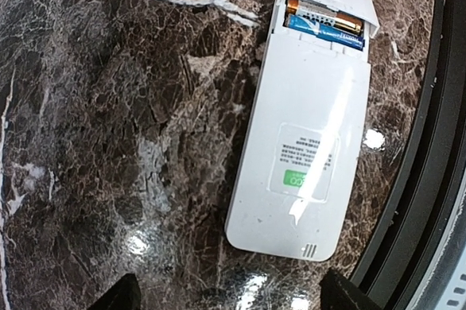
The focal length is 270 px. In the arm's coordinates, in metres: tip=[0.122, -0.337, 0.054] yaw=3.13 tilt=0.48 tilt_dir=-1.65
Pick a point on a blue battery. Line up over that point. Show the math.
Blue battery: at (298, 23)
Spot straight below the gripper: (228, 252)
Gap right in the picture ~ 0.036 m
Gap up in the picture ~ 0.113 m
Picture right, in the arm's axes = (cos(yaw), sin(yaw)) = (cos(3.13), sin(3.13)) = (-1.000, 0.012)
Picture up, in the arm's axes = (-sin(yaw), cos(yaw)) = (-0.012, -1.000)
Move = gap right * picture right + gap up * picture up = 0.036 * (-1.000, 0.012) + 0.113 * (-0.012, -1.000) = (-0.037, -0.113) m
New position = tip + move = (0.122, -0.337) + (-0.037, -0.113) = (0.085, -0.450) m
Length of the move = sqrt((-0.037)**2 + (-0.113)**2) = 0.119 m
Lined up before moving (within 0.02 m)? 0.119 >= 0.02, so no
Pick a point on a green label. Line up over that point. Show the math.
Green label: at (293, 178)
Spot straight below the gripper: (228, 252)
Gap right in the picture ~ 0.029 m
Gap up in the picture ~ 0.039 m
Picture right, in the arm's axes = (cos(yaw), sin(yaw)) = (cos(3.13), sin(3.13)) = (-1.000, 0.012)
Picture up, in the arm's axes = (-sin(yaw), cos(yaw)) = (-0.012, -1.000)
Move = gap right * picture right + gap up * picture up = 0.029 * (-1.000, 0.012) + 0.039 * (-0.012, -1.000) = (-0.029, -0.039) m
New position = tip + move = (0.122, -0.337) + (-0.029, -0.039) = (0.093, -0.376) m
Length of the move = sqrt((-0.029)**2 + (-0.039)**2) = 0.049 m
Lined up before moving (within 0.02 m)? 0.049 >= 0.02, so no
